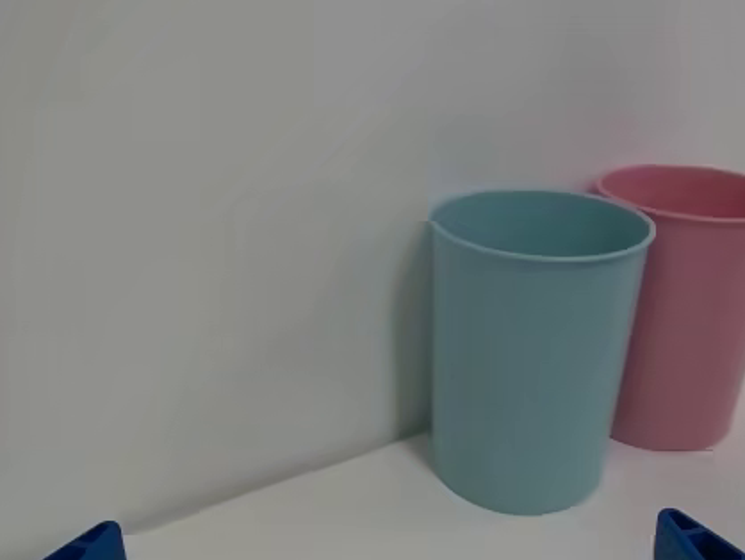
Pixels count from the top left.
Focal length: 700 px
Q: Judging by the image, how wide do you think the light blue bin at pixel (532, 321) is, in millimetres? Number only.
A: 143
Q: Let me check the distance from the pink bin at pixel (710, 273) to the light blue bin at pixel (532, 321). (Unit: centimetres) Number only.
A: 17.5
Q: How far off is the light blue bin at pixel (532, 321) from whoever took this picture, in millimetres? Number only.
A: 477
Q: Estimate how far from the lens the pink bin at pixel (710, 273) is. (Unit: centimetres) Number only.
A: 54.8
